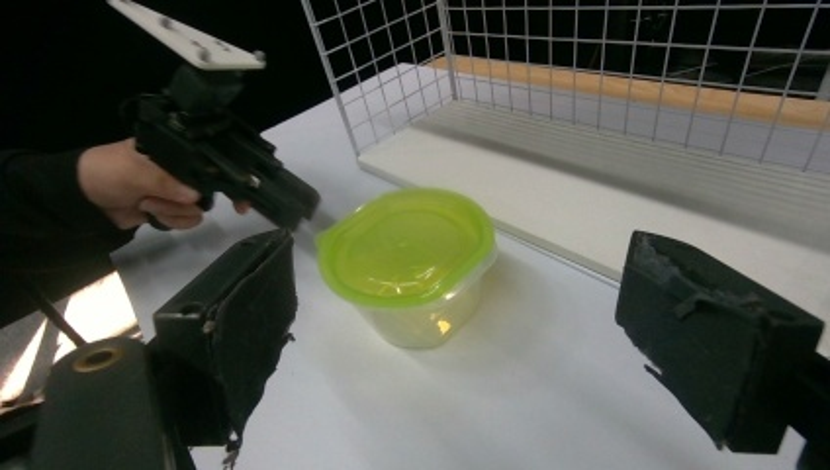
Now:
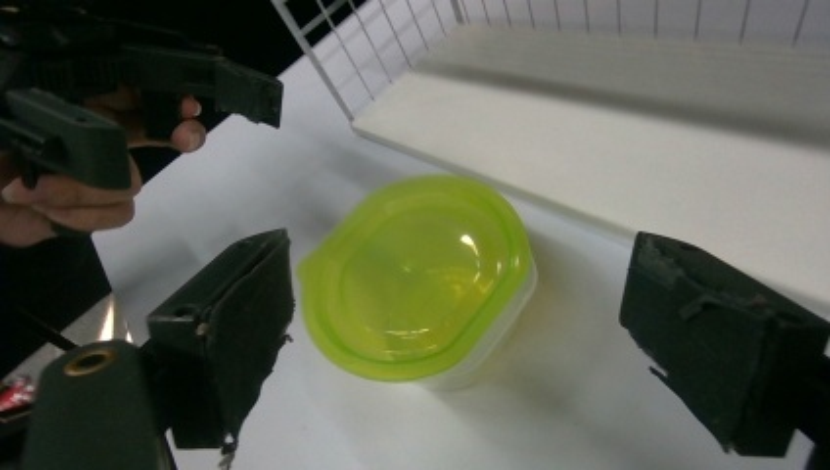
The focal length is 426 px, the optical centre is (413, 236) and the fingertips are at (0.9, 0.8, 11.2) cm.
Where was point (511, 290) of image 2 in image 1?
[476, 264]
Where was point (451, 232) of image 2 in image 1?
[439, 226]
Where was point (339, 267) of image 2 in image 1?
[350, 240]
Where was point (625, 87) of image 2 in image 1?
[573, 159]
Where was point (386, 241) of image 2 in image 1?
[388, 227]
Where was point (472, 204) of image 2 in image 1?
[458, 212]
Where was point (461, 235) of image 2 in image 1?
[446, 229]
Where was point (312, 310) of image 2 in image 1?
[326, 265]
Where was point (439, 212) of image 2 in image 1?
[431, 214]
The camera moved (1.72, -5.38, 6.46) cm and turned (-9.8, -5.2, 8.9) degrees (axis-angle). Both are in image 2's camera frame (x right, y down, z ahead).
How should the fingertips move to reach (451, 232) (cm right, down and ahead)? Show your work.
Same point in image 1: (439, 226)
Lens distortion: small
Corrected for the turn = (439, 226) rotated by (9.8, 5.2, -8.9) degrees = (471, 145)
Shift in y = 145 - 232 = -87 px
Pixels from centre = 145 - 236 = -91 px
Depth = (focal length * move down - pixels from centre * move ahead) / shift = (426 * (-5.38) - (-91) * 6.46) / (-87) = (-2291.88 - (-587.86)) / (-87) = -1704.02 / (-87) = 19.6 cm
Right of the camera = (x - centre x) * depth / focal length = (451 - 413) * 19.6 / 426 = 1.7 cm
Down from the camera = (y - centre y) * depth / focal length = (232 - 236) * 19.6 / 426 = -0.2 cm
Offset = (right, down, depth) - fingertips = (1.7, -0.2, 19.6) - (0.9, 0.8, 11.2) = (0.8, -1.0, 8.4) cm
Between the fingers? no
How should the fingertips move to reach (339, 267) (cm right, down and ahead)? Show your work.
Same point in image 1: (350, 240)
Lens distortion: small
Corrected for the turn = (350, 240) rotated by (9.8, 5.2, -8.9) degrees = (384, 174)
Shift in y = 174 - 267 = -93 px
Pixels from centre = 174 - 236 = -62 px
Depth = (focal length * move down - pixels from centre * move ahead) / shift = (426 * (-5.38) - (-62) * 6.46) / (-93) = (-2291.88 - (-400.52)) / (-93) = -1891.36 / (-93) = 20.3 cm
Right of the camera = (x - centre x) * depth / focal length = (339 - 413) * 20.3 / 426 = -3.5 cm
Down from the camera = (y - centre y) * depth / focal length = (267 - 236) * 20.3 / 426 = 1.5 cm
Offset = (right, down, depth) - fingertips = (-3.5, 1.5, 20.3) - (0.9, 0.8, 11.2) = (-4.4, 0.7, 9.1) cm
Between the fingers? no
